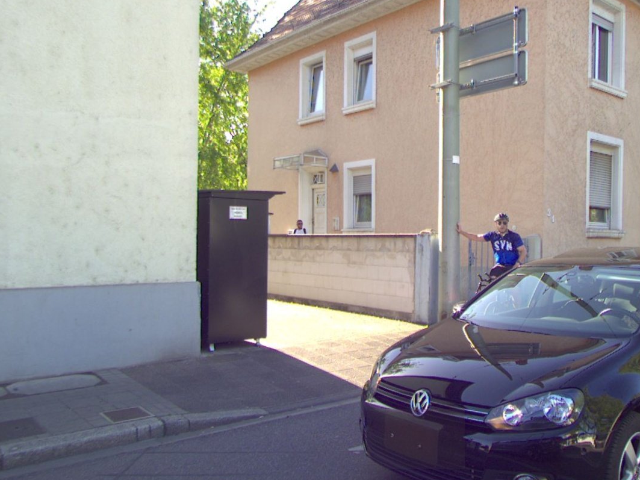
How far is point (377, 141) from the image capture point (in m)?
15.9

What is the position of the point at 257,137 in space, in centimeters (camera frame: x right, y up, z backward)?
(-214, 339, -2066)

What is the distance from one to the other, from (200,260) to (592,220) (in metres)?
9.70

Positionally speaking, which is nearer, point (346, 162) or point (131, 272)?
point (131, 272)

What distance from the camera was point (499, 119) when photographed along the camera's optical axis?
12799 mm

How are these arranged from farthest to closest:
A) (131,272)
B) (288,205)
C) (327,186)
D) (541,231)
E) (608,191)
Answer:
(288,205) > (327,186) > (608,191) > (541,231) > (131,272)

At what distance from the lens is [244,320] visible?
25.4ft

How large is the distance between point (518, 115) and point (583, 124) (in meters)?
1.57

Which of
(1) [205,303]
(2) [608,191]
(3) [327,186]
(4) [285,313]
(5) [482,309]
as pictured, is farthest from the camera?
(3) [327,186]

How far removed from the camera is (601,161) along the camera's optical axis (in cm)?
1366

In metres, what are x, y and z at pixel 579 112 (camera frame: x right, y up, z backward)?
(5.59, 2.63, -12.66)

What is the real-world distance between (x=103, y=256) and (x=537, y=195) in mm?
8824

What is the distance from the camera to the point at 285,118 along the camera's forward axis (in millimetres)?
19287

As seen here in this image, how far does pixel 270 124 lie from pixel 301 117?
1.94 metres

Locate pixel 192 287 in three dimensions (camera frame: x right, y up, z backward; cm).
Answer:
(-151, -55, -720)

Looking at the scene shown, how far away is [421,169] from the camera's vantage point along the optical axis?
14.6m

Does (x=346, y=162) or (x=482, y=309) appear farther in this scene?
(x=346, y=162)

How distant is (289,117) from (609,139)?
9.65 m

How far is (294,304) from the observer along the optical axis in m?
12.2

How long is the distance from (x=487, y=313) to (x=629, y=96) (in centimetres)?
1189

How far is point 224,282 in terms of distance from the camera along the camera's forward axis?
757 centimetres

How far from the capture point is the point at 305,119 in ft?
60.0

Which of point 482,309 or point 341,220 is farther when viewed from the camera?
point 341,220
